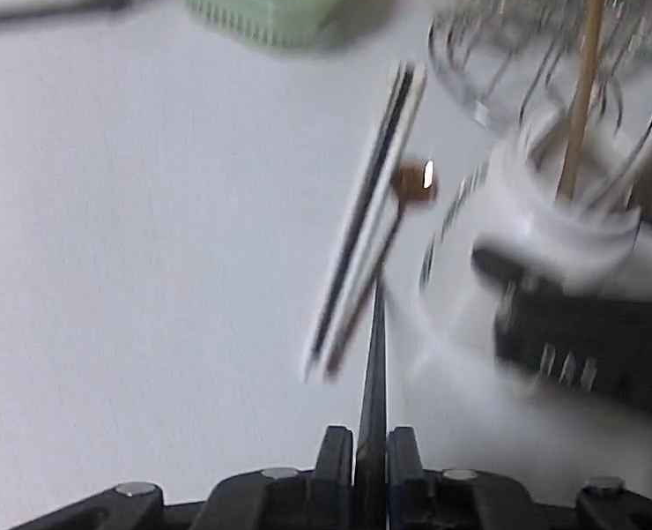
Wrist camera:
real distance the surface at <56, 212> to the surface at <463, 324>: 24 centimetres.
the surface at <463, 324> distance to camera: 34 centimetres.
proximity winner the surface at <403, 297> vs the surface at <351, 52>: The surface at <403, 297>.
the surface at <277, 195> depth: 39 centimetres.
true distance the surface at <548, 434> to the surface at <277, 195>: 21 centimetres.
